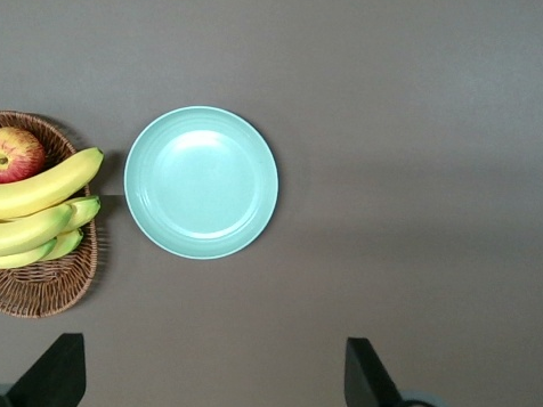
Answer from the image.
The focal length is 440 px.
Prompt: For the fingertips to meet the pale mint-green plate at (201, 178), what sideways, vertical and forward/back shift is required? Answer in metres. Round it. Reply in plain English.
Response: The move that takes the tool tip to the pale mint-green plate at (201, 178), in its own frame, is 0.05 metres to the left, 0.05 metres up and 0.43 metres forward.

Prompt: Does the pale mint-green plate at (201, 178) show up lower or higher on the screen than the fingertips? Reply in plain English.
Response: In the picture, the pale mint-green plate at (201, 178) appears higher than the fingertips.

